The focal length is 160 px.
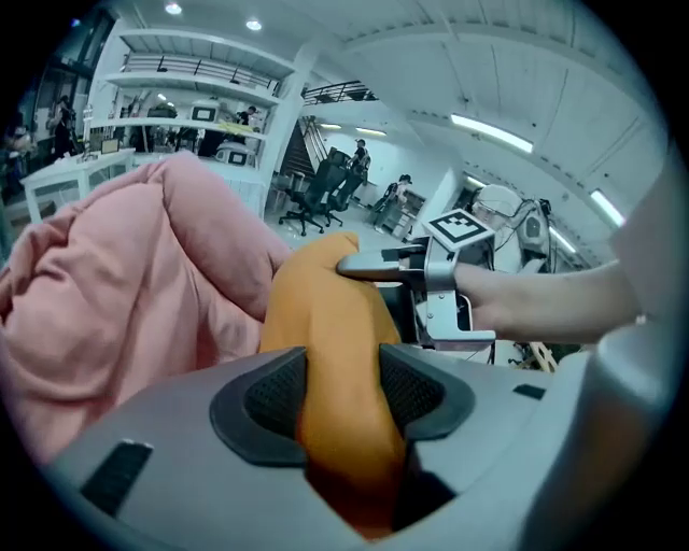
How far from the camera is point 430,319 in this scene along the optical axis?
0.134 metres

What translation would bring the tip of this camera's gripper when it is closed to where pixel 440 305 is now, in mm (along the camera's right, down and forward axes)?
(83, -21, 24)

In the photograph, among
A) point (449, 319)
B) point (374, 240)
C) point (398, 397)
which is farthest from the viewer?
point (374, 240)

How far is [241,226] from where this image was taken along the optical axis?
0.286 metres

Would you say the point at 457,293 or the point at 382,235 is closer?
the point at 457,293

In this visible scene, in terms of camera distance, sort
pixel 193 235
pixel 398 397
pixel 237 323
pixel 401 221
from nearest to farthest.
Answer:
pixel 398 397, pixel 193 235, pixel 237 323, pixel 401 221

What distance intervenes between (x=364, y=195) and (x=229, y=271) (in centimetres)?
476.2

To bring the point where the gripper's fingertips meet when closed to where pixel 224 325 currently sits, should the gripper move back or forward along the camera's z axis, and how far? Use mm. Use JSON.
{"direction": "forward", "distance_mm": 142}

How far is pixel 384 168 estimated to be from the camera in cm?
403.1

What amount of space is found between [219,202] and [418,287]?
345mm

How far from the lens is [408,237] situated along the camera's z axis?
13.372 ft

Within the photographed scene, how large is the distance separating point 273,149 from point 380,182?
10.805 feet

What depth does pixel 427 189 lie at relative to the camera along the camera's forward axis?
141.98 inches

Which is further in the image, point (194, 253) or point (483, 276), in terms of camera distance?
point (194, 253)

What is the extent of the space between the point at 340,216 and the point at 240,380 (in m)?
3.510

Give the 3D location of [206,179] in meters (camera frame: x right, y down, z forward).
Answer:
(-0.242, -0.163, 0.216)

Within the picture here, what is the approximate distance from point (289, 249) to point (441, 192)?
4.675 meters

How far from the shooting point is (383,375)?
87 mm

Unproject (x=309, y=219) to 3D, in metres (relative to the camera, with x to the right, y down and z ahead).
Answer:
(-0.469, -0.751, 2.285)

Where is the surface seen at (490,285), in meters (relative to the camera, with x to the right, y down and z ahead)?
(0.140, 0.015, 0.121)

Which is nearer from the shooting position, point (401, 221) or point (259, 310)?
point (259, 310)

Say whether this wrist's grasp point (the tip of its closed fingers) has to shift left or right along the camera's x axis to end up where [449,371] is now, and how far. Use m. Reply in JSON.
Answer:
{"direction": "right", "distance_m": 0.034}

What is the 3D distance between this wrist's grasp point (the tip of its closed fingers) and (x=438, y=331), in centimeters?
7.8

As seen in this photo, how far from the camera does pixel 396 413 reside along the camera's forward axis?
0.238ft

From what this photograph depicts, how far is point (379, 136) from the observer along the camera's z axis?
12.390 ft

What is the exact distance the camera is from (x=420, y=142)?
3.305 meters

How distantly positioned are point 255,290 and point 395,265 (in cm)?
30.4
